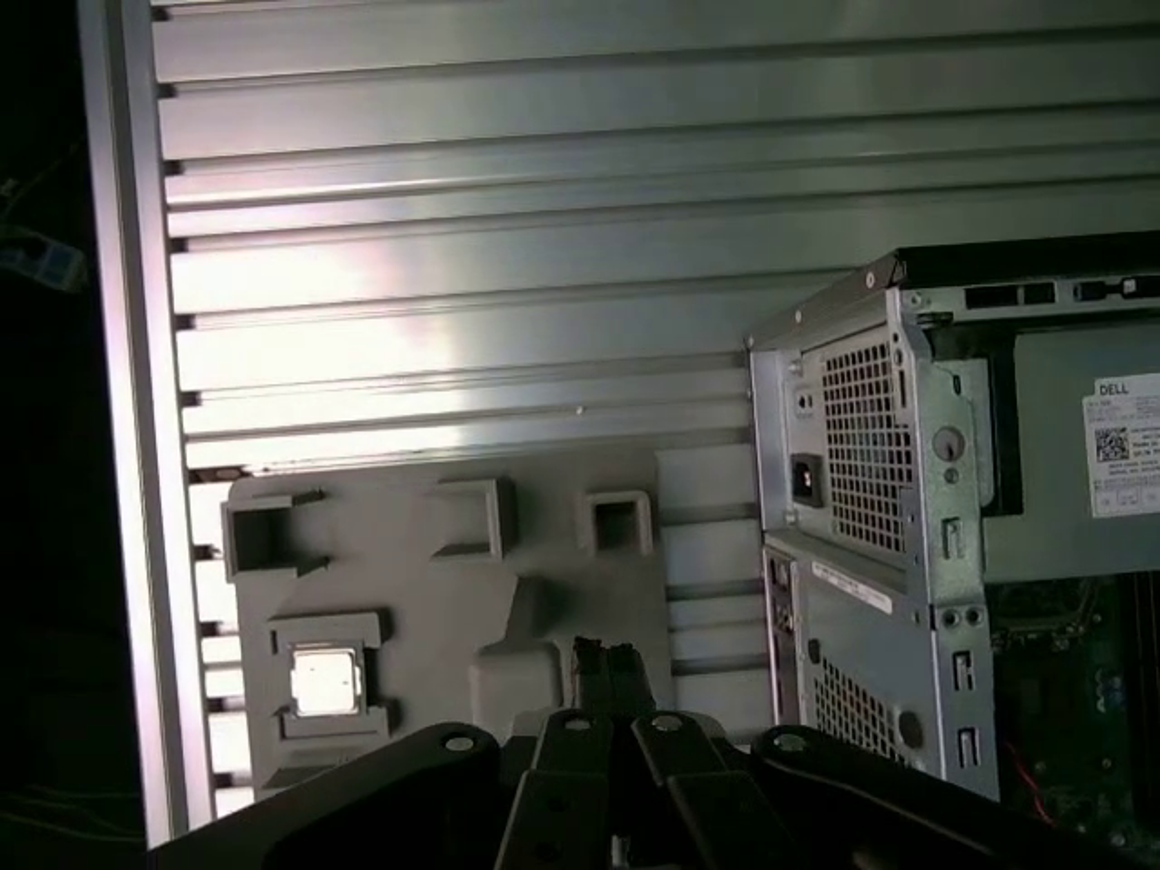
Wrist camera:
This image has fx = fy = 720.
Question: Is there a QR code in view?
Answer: Yes, there is a QR code on a white label.

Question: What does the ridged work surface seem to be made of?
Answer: It seems to be made of metal, probably aluminium.

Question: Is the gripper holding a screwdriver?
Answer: No, it isn't.

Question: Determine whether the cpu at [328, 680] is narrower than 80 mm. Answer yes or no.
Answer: Yes.

